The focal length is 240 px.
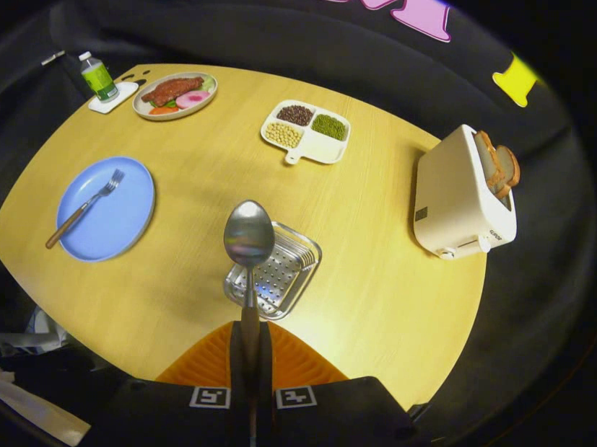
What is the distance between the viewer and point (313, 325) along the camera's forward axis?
0.990ft

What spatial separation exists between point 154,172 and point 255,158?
18.4 centimetres

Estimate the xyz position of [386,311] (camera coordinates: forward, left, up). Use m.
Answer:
(0.328, -0.143, -0.153)

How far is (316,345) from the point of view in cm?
29.1

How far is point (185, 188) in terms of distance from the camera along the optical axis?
34.9cm

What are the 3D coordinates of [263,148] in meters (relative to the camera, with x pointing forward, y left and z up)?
(0.406, 0.058, 0.157)

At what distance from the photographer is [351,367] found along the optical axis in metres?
0.28

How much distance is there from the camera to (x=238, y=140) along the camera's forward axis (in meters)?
0.41

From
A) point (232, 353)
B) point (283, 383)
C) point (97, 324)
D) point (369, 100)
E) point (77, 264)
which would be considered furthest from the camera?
point (369, 100)

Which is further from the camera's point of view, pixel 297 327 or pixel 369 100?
pixel 369 100

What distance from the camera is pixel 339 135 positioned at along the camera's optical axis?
17.11 inches

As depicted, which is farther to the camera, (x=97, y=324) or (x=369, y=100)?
(x=369, y=100)

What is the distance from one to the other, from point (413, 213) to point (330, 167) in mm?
181

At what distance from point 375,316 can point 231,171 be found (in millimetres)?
351

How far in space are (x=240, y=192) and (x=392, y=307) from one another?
1.048 feet

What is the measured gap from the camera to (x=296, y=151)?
15.55 inches

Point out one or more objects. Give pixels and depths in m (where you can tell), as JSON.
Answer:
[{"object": "spoon", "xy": [249, 241]}, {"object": "fork", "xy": [89, 205], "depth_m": 0.297}, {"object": "wire holder", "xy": [291, 267]}, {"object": "plate", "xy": [125, 223], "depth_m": 0.302}]

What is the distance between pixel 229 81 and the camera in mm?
489
